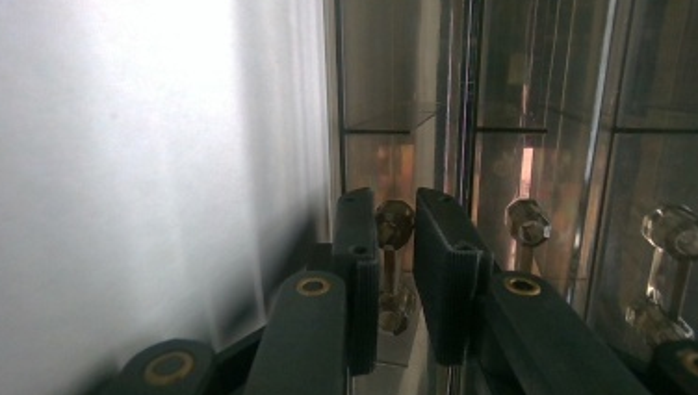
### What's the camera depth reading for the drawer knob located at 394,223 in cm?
9.4 centimeters

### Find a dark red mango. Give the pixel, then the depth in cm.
no dark red mango in view

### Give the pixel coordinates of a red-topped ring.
can't see any red-topped ring

